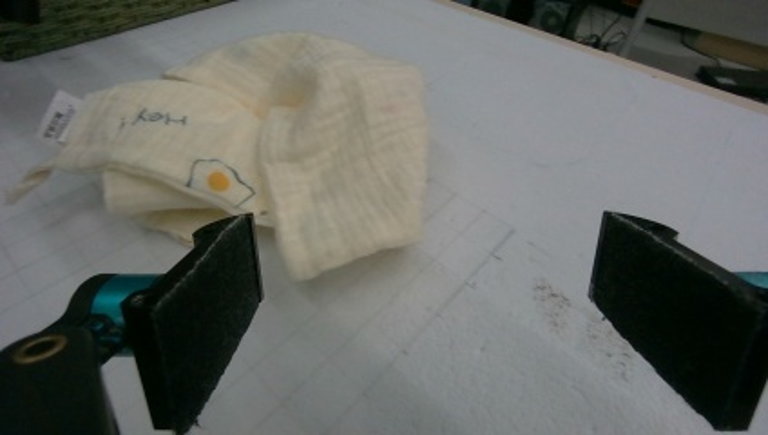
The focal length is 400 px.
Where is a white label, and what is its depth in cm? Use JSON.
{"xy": [60, 113], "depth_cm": 20.6}
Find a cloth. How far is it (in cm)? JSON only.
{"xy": [270, 154], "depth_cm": 18.9}
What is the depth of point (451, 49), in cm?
37.5
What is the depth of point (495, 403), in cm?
15.3
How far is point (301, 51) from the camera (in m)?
0.214
